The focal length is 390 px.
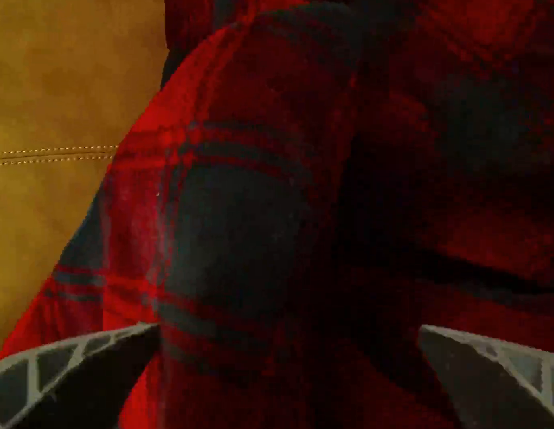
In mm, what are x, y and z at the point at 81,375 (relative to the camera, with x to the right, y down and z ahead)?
(-41, 33, 78)

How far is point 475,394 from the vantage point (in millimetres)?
83

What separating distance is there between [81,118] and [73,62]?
0.181 feet

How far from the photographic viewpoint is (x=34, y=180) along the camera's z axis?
37.1 centimetres

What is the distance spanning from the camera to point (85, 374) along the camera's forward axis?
7.9 cm

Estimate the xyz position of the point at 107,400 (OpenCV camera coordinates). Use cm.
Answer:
(-4.0, 4.3, 8.7)

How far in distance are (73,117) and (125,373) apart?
0.35 m

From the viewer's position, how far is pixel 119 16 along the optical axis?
1.259 ft

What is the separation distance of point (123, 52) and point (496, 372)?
42.3 centimetres

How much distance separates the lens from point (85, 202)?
395 mm

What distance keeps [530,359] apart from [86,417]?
0.320ft

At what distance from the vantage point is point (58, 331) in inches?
6.98

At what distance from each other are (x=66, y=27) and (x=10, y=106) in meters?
0.09

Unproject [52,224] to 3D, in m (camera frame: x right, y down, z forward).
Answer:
(-0.229, 0.010, 0.389)

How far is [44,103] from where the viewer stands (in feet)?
1.20

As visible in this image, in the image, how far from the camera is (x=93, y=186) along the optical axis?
39.5cm

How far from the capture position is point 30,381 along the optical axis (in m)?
0.07
